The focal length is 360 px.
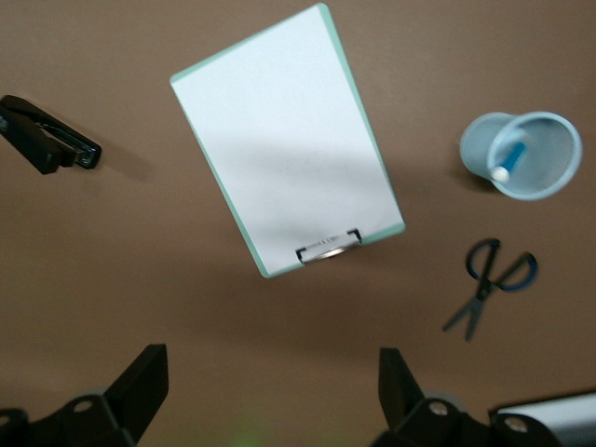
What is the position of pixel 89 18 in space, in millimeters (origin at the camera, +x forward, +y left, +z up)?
(462, 273, 268)

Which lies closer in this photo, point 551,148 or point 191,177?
point 551,148

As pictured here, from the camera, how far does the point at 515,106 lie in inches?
17.58

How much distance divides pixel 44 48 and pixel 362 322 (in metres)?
0.591

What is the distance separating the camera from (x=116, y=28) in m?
0.463

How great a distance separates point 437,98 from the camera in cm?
45.2

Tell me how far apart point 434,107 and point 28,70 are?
21.56 inches

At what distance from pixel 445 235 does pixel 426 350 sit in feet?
0.626

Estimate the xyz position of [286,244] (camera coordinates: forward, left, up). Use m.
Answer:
(0.527, 0.021, -0.028)

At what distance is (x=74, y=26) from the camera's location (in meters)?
0.467

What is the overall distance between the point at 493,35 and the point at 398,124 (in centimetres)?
14.6

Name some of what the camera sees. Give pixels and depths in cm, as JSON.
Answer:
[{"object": "scissors", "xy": [483, 290], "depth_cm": 51.9}, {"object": "marker", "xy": [511, 160], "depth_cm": 41.9}, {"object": "cup", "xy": [548, 130], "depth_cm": 39.0}]

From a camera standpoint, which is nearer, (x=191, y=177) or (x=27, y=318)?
(x=191, y=177)

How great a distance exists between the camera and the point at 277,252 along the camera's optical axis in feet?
1.748

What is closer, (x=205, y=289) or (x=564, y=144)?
(x=564, y=144)

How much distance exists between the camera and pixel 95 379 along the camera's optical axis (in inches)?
25.32

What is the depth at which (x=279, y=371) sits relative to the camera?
59.9 cm

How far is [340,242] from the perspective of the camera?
51.5 cm
